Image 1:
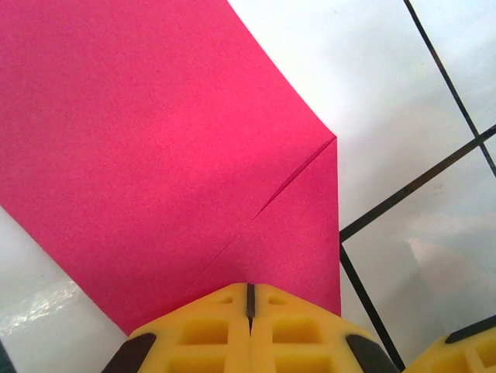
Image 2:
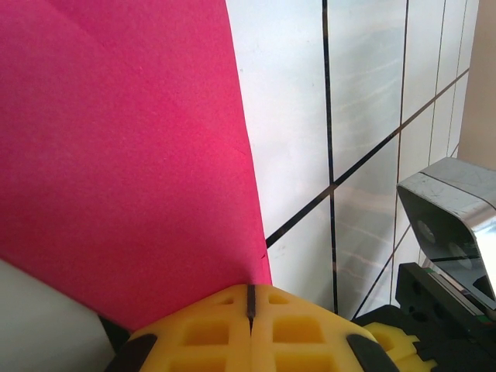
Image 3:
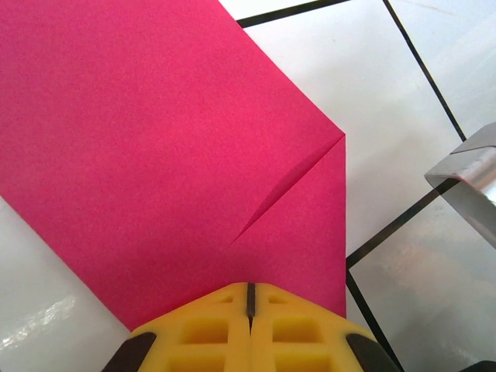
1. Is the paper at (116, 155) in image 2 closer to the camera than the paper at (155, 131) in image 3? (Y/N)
Y
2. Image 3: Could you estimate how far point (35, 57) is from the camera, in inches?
3.5
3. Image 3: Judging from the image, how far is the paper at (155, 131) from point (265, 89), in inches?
1.8
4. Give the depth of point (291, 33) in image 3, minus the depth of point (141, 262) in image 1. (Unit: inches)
1.6
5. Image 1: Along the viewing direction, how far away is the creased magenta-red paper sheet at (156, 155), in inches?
3.7
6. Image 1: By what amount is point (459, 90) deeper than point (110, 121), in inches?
2.3
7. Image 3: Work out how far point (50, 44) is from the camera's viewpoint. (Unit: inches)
3.6
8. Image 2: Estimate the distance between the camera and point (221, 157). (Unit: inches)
3.0
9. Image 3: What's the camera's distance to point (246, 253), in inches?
3.9
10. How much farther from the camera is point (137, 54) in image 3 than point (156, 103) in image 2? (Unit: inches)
1.5
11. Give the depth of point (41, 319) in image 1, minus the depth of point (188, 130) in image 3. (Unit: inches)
-0.9
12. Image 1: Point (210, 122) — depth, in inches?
4.1
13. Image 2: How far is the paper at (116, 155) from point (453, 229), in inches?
4.1
